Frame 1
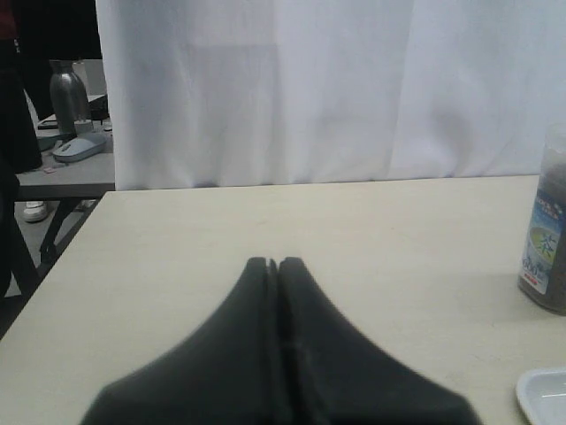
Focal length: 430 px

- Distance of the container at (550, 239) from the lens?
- Approx. 406 mm
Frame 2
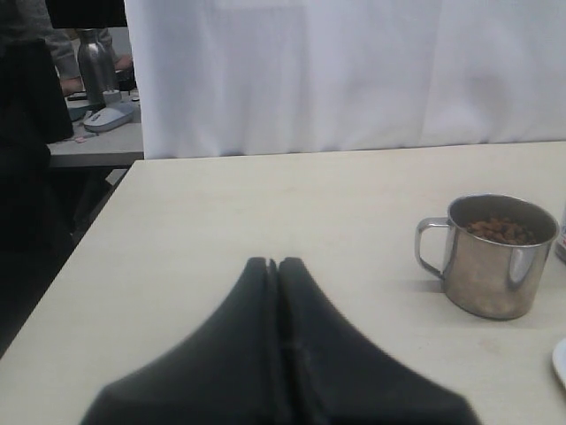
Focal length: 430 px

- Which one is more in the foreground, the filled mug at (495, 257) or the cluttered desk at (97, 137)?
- The filled mug
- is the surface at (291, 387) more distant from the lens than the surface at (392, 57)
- No
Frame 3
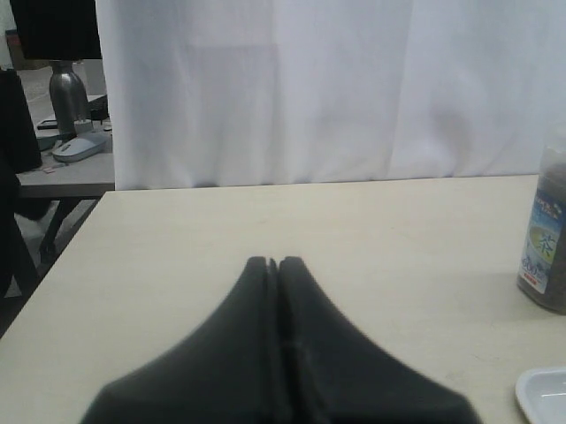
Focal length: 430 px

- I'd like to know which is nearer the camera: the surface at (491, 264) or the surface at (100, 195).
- The surface at (491, 264)
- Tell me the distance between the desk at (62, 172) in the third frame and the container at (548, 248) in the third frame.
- Approx. 822 mm
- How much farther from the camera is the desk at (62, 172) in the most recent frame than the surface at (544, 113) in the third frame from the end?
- 183 mm
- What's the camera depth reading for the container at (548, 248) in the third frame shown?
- Approx. 408 mm
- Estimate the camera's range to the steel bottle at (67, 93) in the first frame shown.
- Approx. 1006 mm
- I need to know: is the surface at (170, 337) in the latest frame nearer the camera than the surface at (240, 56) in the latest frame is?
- Yes
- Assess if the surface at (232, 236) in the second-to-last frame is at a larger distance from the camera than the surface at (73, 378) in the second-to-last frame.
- Yes
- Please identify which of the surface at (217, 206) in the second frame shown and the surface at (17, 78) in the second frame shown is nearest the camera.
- The surface at (217, 206) in the second frame shown
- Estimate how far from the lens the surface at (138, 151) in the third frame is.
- Approx. 683 mm
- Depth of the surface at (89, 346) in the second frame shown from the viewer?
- Approx. 370 mm
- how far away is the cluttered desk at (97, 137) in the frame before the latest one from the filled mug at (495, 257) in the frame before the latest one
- Approx. 763 mm
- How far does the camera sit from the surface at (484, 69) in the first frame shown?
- Approx. 645 mm
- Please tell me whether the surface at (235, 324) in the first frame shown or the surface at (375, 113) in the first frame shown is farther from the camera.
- The surface at (375, 113) in the first frame shown
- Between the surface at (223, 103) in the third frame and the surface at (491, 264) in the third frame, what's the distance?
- Approx. 419 mm
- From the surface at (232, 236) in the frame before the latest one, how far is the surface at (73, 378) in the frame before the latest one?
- Approx. 214 mm
